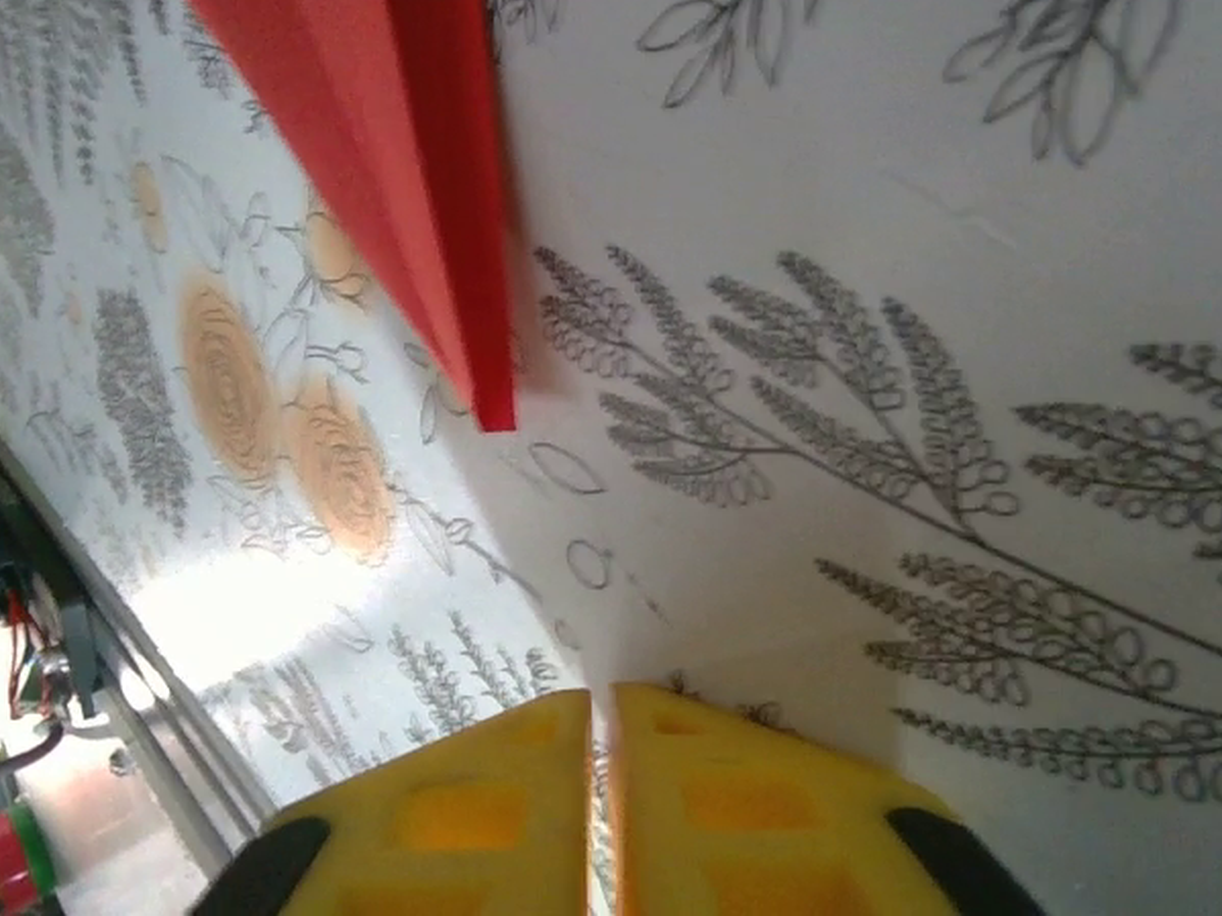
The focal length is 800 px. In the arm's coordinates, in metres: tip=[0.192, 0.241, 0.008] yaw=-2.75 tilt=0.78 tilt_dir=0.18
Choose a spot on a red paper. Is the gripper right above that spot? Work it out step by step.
Red paper: at (353, 33)
Spot straight below the gripper: (616, 722)
Gap right in the picture ≈ -0.032 m
Gap up in the picture ≈ 0.078 m
Picture right, in the arm's axes = (cos(yaw), sin(yaw)) = (cos(-2.75), sin(-2.75)) = (-0.924, -0.382)
Picture up, in the arm's axes = (-sin(yaw), cos(yaw)) = (0.382, -0.924)
Move = gap right × picture right + gap up × picture up = -0.032 × (-0.924, -0.382) + 0.078 × (0.382, -0.924) = (0.059, -0.060) m
Target = tip + move = (0.192, 0.241) + (0.059, -0.060) = (0.251, 0.181) m
Length of the move = √(0.059² + (-0.060)²) = 0.084 m
Lined up (within 0.02 m)? 0.084 ≥ 0.02, so no
